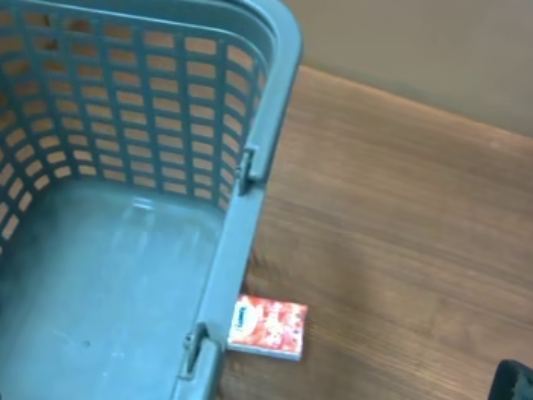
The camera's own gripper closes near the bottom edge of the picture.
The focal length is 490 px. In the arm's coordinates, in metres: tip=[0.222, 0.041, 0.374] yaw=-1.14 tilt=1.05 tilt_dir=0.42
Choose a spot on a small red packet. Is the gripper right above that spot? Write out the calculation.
Small red packet: pixel (268, 320)
Where the gripper would land: below the picture
Gap right in the picture ≈ 0.028 m
Gap up in the picture ≈ 0.157 m
Picture right, in the arm's axes = (cos(yaw), sin(yaw)) = (cos(-1.14), sin(-1.14)) = (0.418, -0.909)
Picture up, in the arm's axes = (-sin(yaw), cos(yaw)) = (0.909, 0.418)
Move = gap right · picture right + gap up · picture up = 0.028 · (0.418, -0.909) + 0.157 · (0.909, 0.418) = (0.154, 0.040) m
Goal = tip + move = (0.222, 0.041) + (0.154, 0.040) = (0.376, 0.081) m
Distance to move = √(0.154² + 0.040²) = 0.159 m
Lined up (within 0.02 m)? 0.159 ≥ 0.02, so no
